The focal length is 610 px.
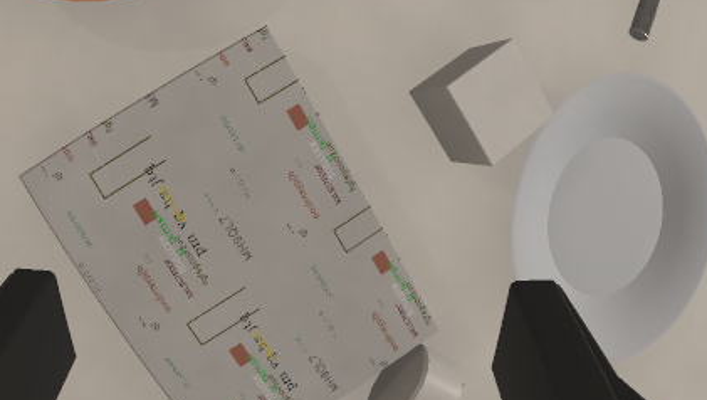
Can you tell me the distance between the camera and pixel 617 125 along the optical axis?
1.028ft

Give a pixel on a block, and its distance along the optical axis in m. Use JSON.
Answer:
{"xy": [482, 103], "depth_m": 0.250}

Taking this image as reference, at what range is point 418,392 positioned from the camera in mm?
258

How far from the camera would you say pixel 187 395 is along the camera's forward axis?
0.239m

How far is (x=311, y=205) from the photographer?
247 mm

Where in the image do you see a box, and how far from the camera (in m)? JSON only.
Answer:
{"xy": [234, 247], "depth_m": 0.239}

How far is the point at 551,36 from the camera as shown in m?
0.303

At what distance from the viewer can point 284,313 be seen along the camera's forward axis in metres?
0.248

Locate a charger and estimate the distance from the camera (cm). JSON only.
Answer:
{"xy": [415, 397], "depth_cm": 25.8}

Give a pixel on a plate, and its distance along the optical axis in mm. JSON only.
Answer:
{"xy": [618, 209], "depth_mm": 324}

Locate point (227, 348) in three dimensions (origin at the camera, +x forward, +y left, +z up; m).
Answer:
(0.243, 0.051, -0.061)

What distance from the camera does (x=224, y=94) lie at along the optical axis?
231 mm

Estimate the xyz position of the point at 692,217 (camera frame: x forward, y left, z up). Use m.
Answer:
(0.332, -0.205, -0.013)

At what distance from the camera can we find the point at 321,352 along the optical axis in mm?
255
